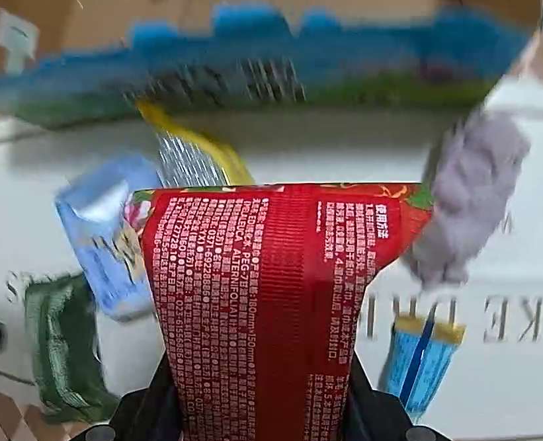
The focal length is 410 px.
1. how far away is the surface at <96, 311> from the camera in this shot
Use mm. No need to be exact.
About 276 mm
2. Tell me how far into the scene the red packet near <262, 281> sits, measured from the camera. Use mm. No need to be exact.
About 82 mm
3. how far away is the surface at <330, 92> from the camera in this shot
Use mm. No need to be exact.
About 221 mm
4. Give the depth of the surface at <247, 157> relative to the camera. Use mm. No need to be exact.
About 259 mm
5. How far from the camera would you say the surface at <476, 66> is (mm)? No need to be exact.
About 161 mm
